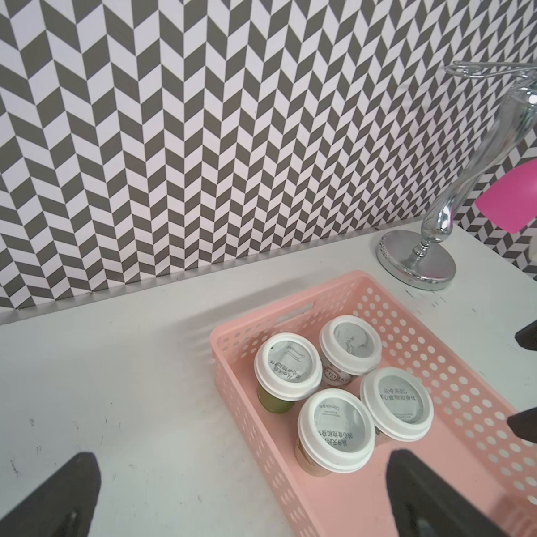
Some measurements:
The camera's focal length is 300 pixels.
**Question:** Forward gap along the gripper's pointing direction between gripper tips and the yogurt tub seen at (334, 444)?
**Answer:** Approx. 5.0in.

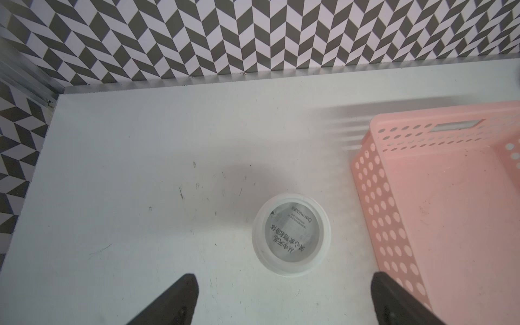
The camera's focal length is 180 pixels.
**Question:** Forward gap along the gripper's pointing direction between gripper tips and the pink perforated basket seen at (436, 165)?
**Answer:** Approx. 7.6in.

